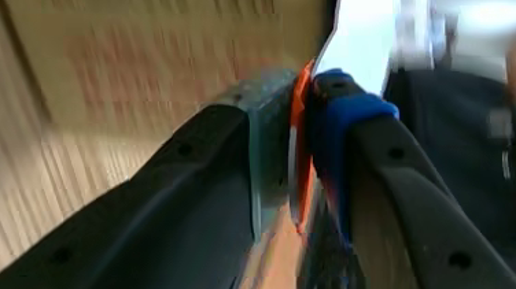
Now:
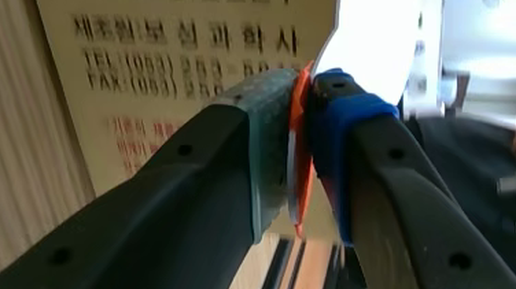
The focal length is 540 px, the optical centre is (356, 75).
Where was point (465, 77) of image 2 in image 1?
[454, 18]
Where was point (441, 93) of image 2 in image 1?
[429, 33]
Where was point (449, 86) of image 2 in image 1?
[437, 26]
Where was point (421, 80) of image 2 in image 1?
[409, 20]
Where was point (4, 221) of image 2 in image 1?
out of view
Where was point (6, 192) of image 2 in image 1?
out of view
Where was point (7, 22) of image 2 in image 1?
out of view
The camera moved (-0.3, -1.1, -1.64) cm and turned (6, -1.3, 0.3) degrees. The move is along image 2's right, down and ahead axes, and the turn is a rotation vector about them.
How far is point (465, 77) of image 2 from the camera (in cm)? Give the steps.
Match in image 1: (454, 18)
Lens distortion: small
With the camera's turn undone = (454, 18) rotated by (-6, 1.3, -0.3) degrees = (466, 74)
Disparity in y = 74 - 77 = -3 px, too small to triangulate
Depth ≈ 312.1 cm
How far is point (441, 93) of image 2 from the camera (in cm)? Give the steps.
Match in image 1: (429, 33)
Lens distortion: small
With the camera's turn undone = (429, 33) rotated by (-6, 1.3, -0.3) degrees = (441, 89)
Disparity in y = 89 - 93 = -4 px, too small to triangulate
Depth ≈ 254.8 cm
